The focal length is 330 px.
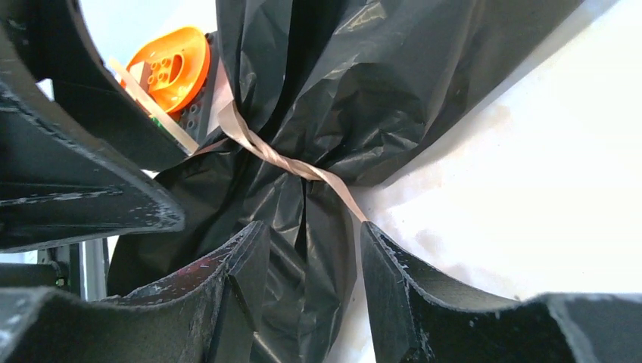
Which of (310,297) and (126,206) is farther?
(310,297)

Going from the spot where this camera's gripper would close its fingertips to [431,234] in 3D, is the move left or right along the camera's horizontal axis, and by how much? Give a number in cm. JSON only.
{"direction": "right", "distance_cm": 6.7}

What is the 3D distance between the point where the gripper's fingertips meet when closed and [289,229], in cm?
4.8

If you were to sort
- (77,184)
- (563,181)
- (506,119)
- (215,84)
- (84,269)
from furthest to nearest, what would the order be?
(84,269)
(215,84)
(506,119)
(563,181)
(77,184)

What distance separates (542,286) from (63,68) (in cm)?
27.7

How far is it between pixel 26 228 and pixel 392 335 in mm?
160

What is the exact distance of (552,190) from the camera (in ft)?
0.54

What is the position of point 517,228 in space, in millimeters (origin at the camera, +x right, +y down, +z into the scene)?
(101, 23, 168)

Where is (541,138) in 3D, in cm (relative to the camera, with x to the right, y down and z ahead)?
(11.7, -2.4, 17.2)

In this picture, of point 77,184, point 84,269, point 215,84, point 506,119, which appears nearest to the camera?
point 77,184

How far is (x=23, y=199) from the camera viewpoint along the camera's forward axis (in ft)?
0.44

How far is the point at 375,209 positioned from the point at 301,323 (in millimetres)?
82

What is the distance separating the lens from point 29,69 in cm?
16.8

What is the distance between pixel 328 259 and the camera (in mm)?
177

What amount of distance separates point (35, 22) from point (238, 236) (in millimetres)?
160

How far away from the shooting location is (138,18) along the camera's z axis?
44.8cm

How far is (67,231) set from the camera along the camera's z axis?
0.15 metres

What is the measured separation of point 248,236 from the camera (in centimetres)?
11.9

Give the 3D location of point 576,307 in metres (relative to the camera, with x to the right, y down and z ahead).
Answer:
(0.026, 0.012, 0.032)

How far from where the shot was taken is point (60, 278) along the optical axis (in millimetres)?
353

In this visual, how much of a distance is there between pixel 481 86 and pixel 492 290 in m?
0.11

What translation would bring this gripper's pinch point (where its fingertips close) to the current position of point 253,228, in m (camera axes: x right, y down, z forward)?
(-0.023, -0.003, -0.019)

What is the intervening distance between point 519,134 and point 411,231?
8.0cm

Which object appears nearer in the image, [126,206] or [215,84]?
[126,206]

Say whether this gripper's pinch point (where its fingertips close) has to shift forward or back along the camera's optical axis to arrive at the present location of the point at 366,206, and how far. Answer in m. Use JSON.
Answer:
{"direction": "forward", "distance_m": 0.064}

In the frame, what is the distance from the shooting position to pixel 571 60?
0.17 meters
